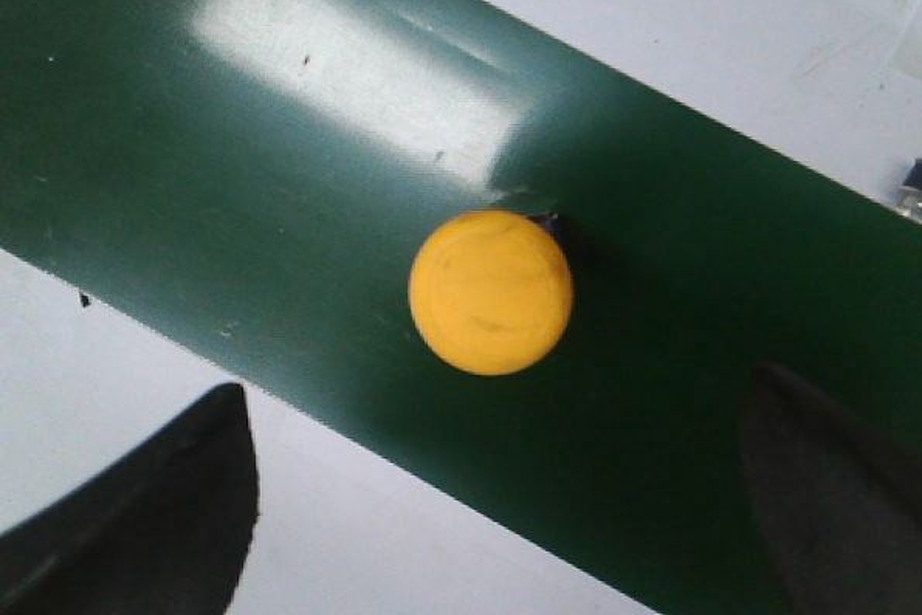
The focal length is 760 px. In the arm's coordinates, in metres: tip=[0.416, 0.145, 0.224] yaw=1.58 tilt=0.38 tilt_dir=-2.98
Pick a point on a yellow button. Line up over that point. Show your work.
Yellow button: at (490, 281)
Where the gripper would land: (531, 330)
Error right in the picture ≈ -0.005 m
Error up in the picture ≈ 0.021 m
Picture right, in the arm's axes = (cos(yaw), sin(yaw)) = (cos(1.58), sin(1.58)) = (-0.009, 1.000)
Picture up, in the arm's axes = (-sin(yaw), cos(yaw)) = (-1.000, -0.009)
Move = error right × picture right + error up × picture up = -0.005 × (-0.009, 1.000) + 0.021 × (-1.000, -0.009) = (-0.021, -0.005) m
Goal = tip + move = (0.416, 0.145) + (-0.021, -0.005) = (0.395, 0.140) m
Length of the move = √((-0.021)² + (-0.005)²) = 0.022 m
Already lined up (within 0.02 m)? 0.022 ≥ 0.02, so no
